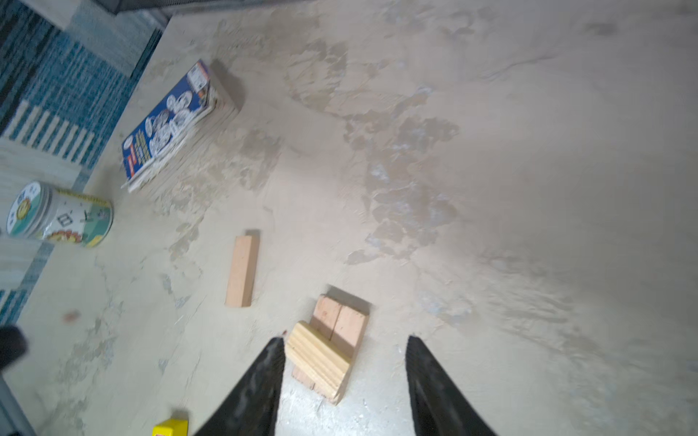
### sideways move needed to align with the pale wood block at (241,282)?
A. 11.4 centimeters to the left
B. 11.4 centimeters to the right
A. 11.4 centimeters to the left

